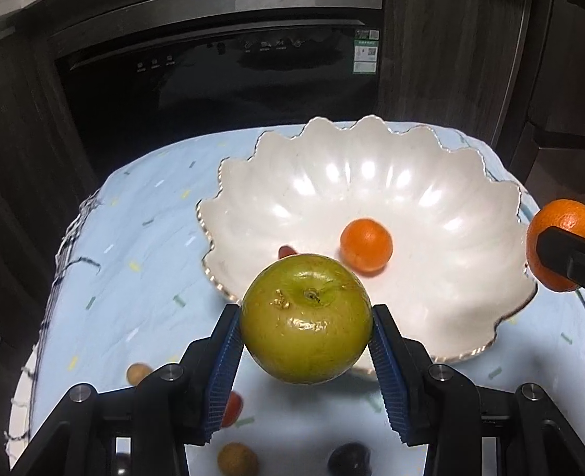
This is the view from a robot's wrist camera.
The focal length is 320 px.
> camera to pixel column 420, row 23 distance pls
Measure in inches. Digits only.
17.0
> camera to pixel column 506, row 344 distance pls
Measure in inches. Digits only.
8.4
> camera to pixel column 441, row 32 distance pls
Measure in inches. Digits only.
17.5
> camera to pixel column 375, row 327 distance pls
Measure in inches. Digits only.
4.2
